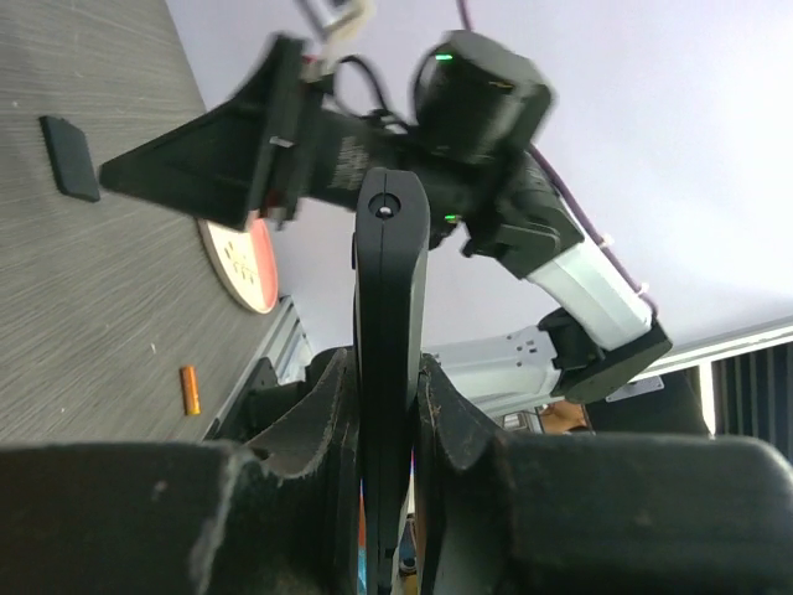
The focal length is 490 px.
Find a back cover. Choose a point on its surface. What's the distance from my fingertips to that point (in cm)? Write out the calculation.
Where the fingertips would meet: pixel (386, 359), depth ~ 14.9 cm
Back cover: pixel (68, 156), depth ~ 34.9 cm
Ahead = object depth - fingertip depth = 34.9 - 14.9 = 20.0 cm
Right of the fingertips ~ -23.6 cm
Down from the fingertips ~ -12.2 cm
Distance = sqrt(ahead**2 + right**2 + down**2) = sqrt(20.0**2 + (-23.6)**2 + (-12.2)**2) = 33.3 cm
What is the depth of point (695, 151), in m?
0.754
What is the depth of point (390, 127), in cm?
31.7
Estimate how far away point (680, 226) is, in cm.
79.7
